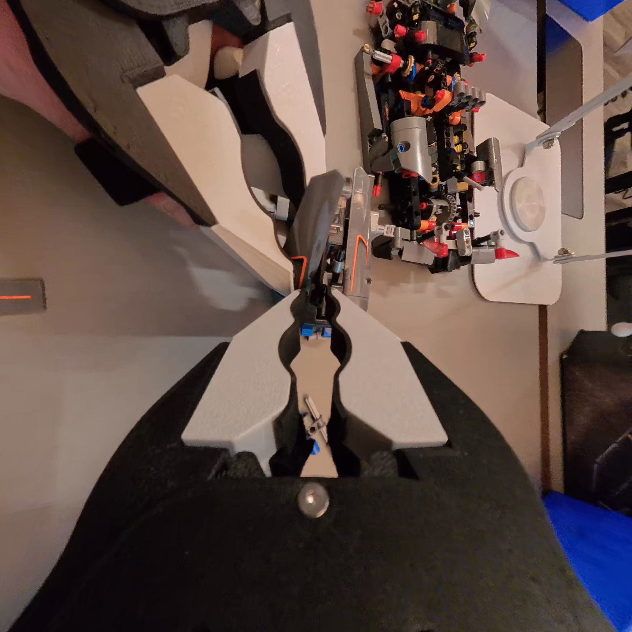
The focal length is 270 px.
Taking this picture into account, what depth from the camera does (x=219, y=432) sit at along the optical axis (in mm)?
65

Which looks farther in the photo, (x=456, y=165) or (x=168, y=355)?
(x=456, y=165)

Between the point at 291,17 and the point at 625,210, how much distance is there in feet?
6.919

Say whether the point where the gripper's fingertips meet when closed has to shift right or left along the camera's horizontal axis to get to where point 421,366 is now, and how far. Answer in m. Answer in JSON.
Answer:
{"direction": "right", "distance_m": 0.033}

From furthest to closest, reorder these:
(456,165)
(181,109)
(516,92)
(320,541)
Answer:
(516,92)
(456,165)
(181,109)
(320,541)

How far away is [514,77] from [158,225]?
0.431m

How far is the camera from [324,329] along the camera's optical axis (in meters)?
0.181

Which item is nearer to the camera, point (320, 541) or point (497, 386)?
point (320, 541)

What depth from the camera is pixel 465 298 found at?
27.5 cm

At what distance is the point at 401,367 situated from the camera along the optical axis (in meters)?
0.084

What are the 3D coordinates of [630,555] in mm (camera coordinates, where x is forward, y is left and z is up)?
(233, -277, -211)

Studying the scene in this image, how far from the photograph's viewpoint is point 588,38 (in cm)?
39.1

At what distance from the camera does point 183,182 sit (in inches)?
3.41

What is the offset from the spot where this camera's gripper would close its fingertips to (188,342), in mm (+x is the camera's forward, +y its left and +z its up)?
(16, 81, -32)

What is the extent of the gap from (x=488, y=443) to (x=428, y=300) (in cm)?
20.7

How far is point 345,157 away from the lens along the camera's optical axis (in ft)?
0.714

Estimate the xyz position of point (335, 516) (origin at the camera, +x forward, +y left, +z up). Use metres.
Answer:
(0.047, -0.004, -0.036)

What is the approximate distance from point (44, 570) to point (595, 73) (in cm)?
79.4

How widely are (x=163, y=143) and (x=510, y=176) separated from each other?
0.355m

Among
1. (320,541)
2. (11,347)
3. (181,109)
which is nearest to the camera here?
(320,541)

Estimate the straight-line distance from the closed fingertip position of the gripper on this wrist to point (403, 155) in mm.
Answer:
122

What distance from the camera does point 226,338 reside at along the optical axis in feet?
0.583

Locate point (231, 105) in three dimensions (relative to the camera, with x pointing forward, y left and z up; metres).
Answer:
(0.117, 0.037, 0.093)

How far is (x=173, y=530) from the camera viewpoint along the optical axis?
0.045m

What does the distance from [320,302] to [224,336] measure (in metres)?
0.072

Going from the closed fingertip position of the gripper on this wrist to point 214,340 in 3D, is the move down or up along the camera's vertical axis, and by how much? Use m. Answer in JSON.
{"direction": "down", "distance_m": 0.031}

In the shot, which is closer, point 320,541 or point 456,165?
point 320,541
